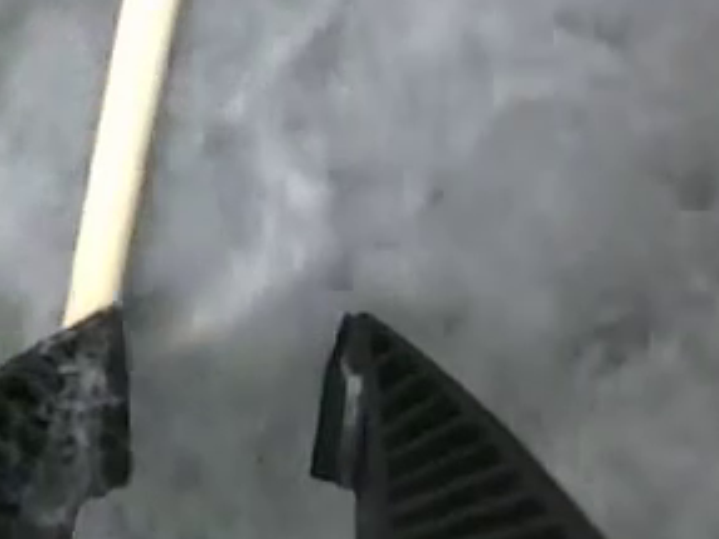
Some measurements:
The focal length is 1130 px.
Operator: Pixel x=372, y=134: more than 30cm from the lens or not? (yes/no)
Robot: No.
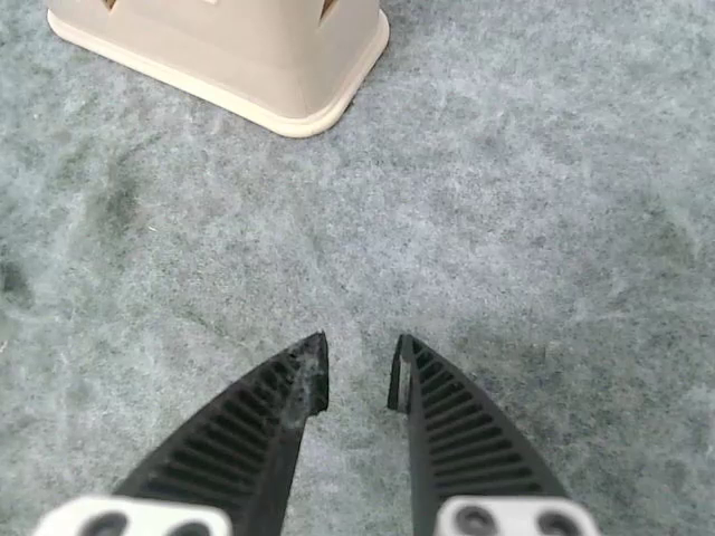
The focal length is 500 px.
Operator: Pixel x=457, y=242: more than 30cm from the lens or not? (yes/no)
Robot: No.
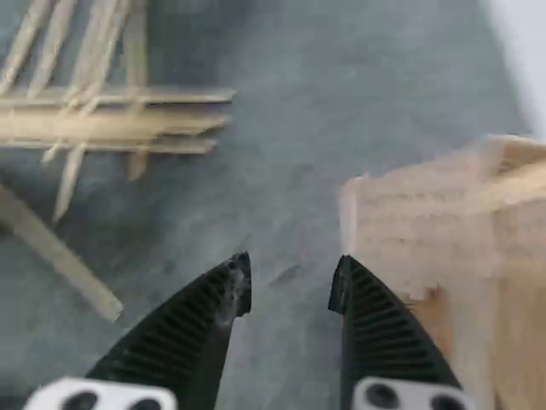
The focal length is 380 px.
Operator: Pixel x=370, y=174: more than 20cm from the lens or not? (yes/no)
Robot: Yes.
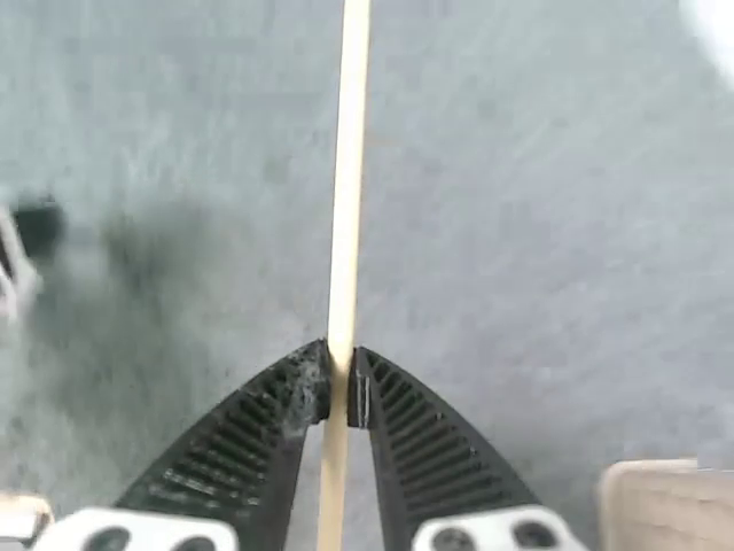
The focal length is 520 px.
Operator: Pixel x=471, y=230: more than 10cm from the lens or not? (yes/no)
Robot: Yes.
